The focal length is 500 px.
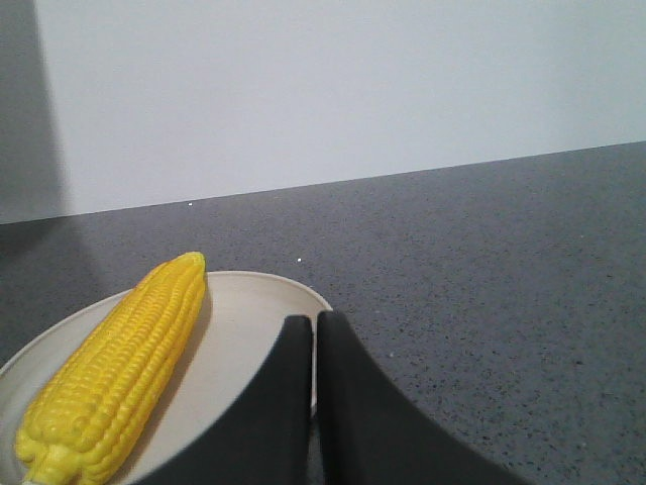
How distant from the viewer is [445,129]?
626 millimetres

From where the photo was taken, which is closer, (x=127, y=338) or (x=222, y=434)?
(x=222, y=434)

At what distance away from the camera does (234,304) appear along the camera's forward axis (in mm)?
340

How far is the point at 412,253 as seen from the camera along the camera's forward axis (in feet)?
1.336

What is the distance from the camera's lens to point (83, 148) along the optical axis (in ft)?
2.031

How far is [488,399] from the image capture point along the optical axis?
246 millimetres

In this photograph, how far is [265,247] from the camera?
447 millimetres

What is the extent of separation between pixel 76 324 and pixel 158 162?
1.105 ft

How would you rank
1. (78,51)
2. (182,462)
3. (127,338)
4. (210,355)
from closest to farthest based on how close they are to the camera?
(182,462) → (127,338) → (210,355) → (78,51)

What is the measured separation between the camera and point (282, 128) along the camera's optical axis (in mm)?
618

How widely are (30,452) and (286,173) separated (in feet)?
1.511

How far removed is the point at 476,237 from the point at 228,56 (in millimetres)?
353

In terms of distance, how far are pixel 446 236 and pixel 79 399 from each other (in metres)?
0.306

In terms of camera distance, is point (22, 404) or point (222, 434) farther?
point (22, 404)

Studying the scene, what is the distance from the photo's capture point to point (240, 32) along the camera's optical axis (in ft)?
1.903

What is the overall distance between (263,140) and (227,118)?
0.051m

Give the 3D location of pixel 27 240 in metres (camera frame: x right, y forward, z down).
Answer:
(-0.293, 0.523, 0.030)

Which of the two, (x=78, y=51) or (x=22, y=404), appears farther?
(x=78, y=51)

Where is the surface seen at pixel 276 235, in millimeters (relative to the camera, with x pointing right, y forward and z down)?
(-33, 469, 22)

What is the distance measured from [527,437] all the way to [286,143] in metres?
0.460

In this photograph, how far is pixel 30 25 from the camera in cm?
57.1

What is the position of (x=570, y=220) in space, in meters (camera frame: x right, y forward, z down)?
(0.223, 0.434, 0.007)

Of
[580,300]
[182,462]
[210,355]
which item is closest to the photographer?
[182,462]
